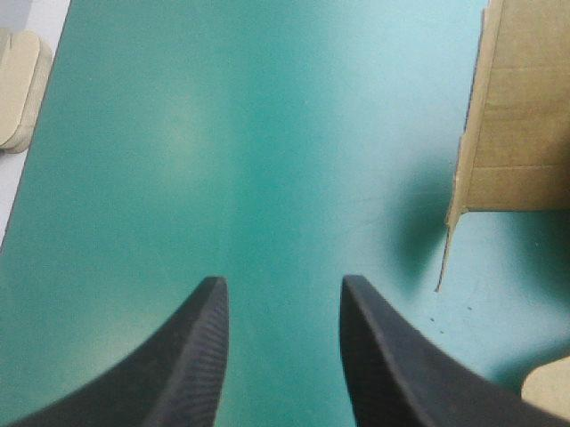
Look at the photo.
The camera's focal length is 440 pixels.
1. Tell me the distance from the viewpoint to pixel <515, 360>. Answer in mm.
roughly 325 mm
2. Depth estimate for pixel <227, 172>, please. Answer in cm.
roughly 40.7 cm
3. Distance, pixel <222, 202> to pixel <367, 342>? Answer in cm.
roughly 31.6 cm
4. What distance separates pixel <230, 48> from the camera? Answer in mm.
roughly 458 mm
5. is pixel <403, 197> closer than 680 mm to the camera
yes
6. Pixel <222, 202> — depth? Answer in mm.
roughly 397 mm
